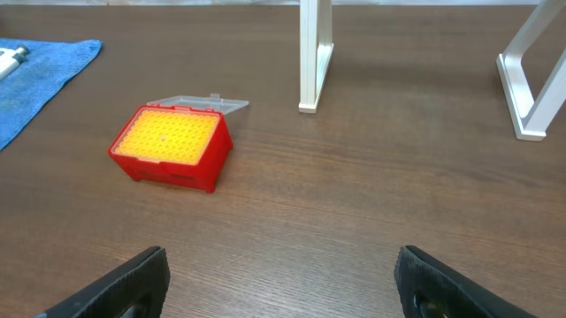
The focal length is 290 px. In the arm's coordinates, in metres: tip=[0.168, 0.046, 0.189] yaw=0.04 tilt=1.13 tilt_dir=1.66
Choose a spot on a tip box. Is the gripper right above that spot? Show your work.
Tip box: at (172, 146)
Where the gripper would land: below the picture
Error right in the picture ≈ -0.150 m
Error up in the picture ≈ 0.180 m
Picture right, in the arm's axes = (cos(yaw), sin(yaw)) = (cos(0.04), sin(0.04)) = (0.999, 0.040)
Picture up, in the arm's axes = (-sin(yaw), cos(yaw)) = (-0.040, 0.999)
Move = error right × picture right + error up × picture up = -0.150 × (0.999, 0.040) + 0.180 × (-0.040, 0.999) = (-0.157, 0.174) m
New position = tip + move = (0.168, 0.046) + (-0.157, 0.174) = (0.011, 0.220) m
Distance to move = √((-0.157)² + 0.174²) = 0.234 m
Lined up (within 0.02 m)? 0.234 ≥ 0.02, so no
